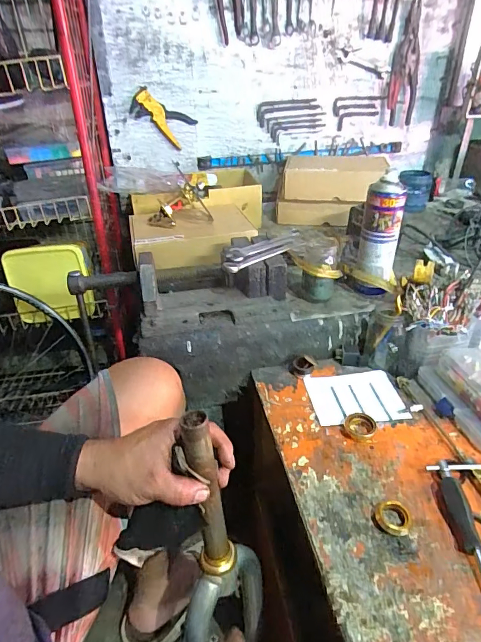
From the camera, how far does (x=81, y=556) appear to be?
44.4cm

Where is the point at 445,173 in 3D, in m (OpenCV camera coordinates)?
(0.719, -0.518, 1.431)

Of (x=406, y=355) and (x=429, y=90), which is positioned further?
(x=429, y=90)

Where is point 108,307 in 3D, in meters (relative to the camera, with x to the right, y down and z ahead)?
(-0.341, -0.034, 1.059)

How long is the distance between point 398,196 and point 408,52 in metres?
0.71

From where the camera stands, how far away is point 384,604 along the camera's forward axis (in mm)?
403

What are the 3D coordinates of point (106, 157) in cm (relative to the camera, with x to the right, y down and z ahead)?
(-37.1, -44.9, 112.6)

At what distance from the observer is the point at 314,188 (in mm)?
1037

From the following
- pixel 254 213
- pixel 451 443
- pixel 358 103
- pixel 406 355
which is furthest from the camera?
pixel 358 103

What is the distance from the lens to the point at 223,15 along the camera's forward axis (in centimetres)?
99.3

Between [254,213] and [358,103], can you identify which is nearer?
[254,213]

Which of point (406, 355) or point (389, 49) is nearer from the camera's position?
point (406, 355)

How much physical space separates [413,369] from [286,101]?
857 millimetres

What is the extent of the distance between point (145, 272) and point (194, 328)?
0.412ft

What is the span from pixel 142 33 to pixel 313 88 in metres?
0.47

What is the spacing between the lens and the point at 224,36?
3.350 feet

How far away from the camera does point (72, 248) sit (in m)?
1.01

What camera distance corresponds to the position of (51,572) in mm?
422

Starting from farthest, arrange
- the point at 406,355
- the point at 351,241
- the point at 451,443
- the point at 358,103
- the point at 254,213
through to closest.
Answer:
the point at 358,103 > the point at 254,213 > the point at 351,241 > the point at 406,355 > the point at 451,443

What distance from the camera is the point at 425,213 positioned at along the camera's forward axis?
1.19m

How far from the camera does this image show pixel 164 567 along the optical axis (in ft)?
2.33

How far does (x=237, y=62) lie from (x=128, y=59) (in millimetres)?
279

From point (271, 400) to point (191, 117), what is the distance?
85.0cm
